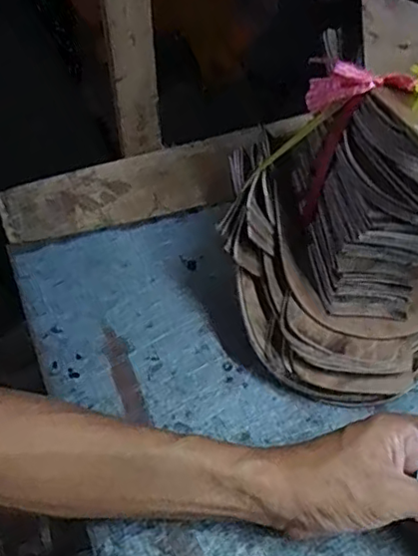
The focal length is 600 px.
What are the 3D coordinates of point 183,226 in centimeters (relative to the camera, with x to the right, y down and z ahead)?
(-2.2, -4.3, 51.0)

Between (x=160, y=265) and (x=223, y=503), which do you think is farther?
(x=160, y=265)

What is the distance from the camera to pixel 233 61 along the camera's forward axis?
154.5cm

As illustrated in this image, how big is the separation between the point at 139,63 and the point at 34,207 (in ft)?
0.496

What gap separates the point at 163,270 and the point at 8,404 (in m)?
0.185

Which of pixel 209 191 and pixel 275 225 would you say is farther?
pixel 209 191

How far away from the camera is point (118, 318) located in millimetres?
453

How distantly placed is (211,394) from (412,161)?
0.661 feet

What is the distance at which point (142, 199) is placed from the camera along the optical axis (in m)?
0.531

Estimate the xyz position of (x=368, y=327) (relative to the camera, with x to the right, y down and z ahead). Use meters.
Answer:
(0.108, 0.034, 0.409)

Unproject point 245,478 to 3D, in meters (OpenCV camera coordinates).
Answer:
(0.021, 0.113, 0.331)

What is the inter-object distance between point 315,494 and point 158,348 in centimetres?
16.7

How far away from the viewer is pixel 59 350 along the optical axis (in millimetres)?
432

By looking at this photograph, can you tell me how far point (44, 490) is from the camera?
33.5cm

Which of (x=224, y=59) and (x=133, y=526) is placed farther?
(x=224, y=59)

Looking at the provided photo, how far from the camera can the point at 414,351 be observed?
41.1 cm

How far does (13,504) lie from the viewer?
13.32 inches

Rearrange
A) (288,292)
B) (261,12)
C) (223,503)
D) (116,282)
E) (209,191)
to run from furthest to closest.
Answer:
(261,12) → (209,191) → (116,282) → (288,292) → (223,503)

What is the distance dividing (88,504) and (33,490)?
0.032m

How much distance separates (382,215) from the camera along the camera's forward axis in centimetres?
35.5

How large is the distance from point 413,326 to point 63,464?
0.810ft

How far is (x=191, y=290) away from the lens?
0.473 m

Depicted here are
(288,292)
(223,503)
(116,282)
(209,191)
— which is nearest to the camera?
(223,503)
